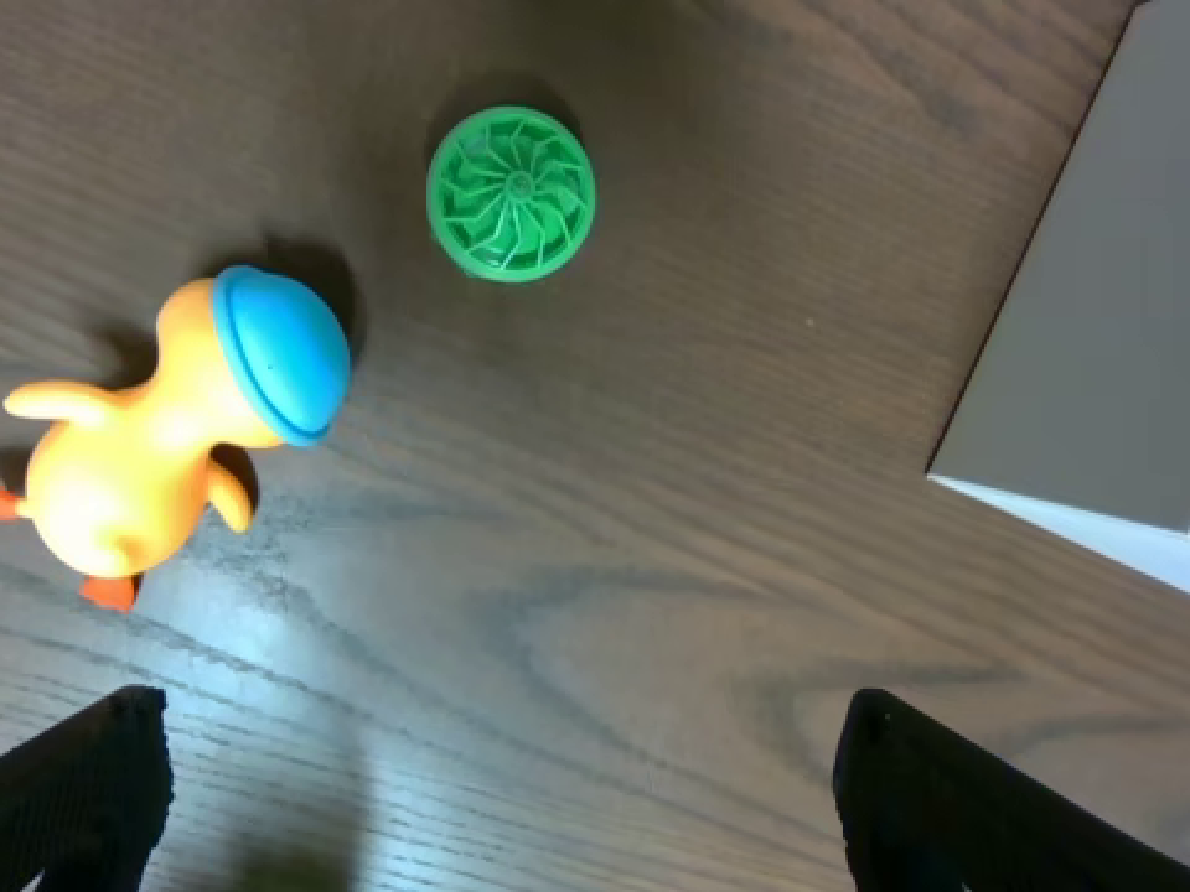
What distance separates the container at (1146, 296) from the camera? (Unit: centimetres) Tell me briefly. The z-distance from the camera to the container at (1146, 296) is 21.4 centimetres.
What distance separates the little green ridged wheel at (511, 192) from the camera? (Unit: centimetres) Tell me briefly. The z-distance from the camera to the little green ridged wheel at (511, 192) is 23.8 centimetres.
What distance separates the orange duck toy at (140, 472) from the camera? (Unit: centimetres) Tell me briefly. The z-distance from the camera to the orange duck toy at (140, 472) is 22.2 centimetres.
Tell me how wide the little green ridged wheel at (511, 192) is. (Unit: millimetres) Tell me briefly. Width-wise, the little green ridged wheel at (511, 192) comes in at 51 millimetres.
